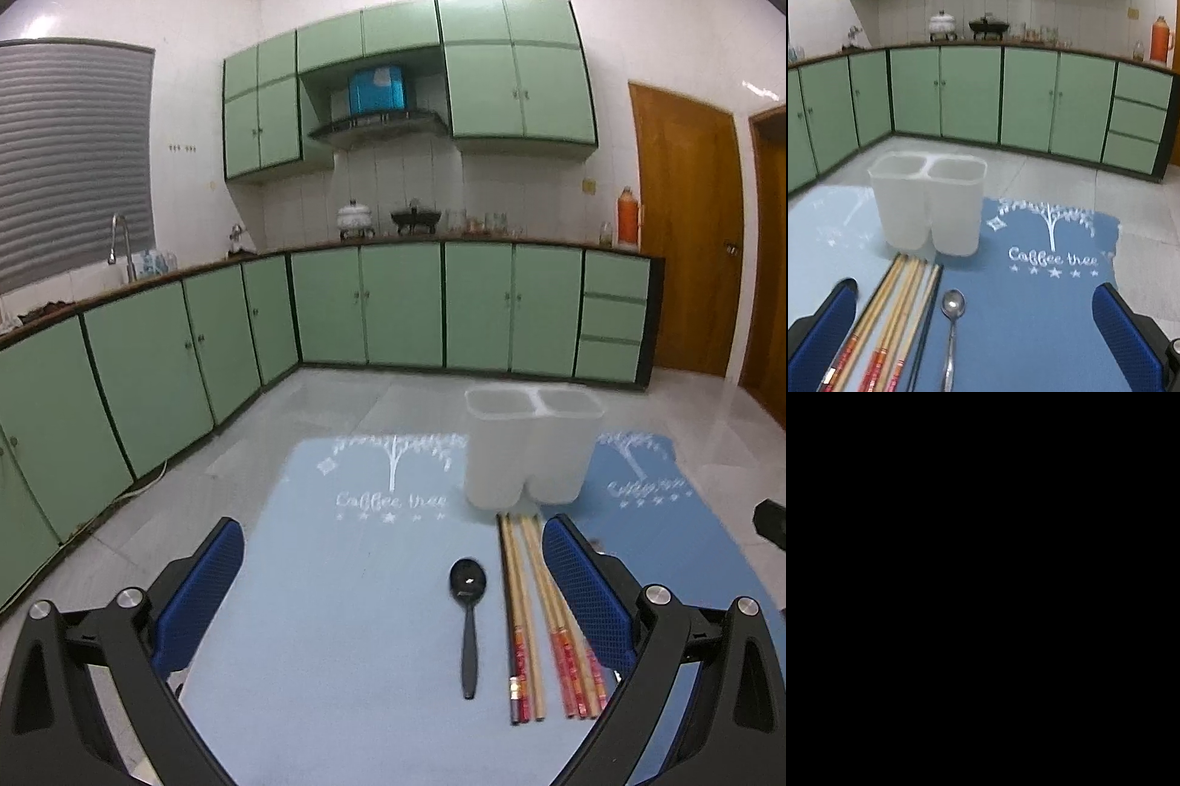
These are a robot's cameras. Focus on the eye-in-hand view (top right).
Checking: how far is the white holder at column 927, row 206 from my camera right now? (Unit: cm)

~37.3 cm.

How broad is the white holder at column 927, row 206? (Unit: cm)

~14.4 cm.

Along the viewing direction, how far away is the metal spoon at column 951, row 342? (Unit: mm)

~287 mm.

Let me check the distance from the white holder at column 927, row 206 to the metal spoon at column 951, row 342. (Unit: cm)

~17.5 cm.

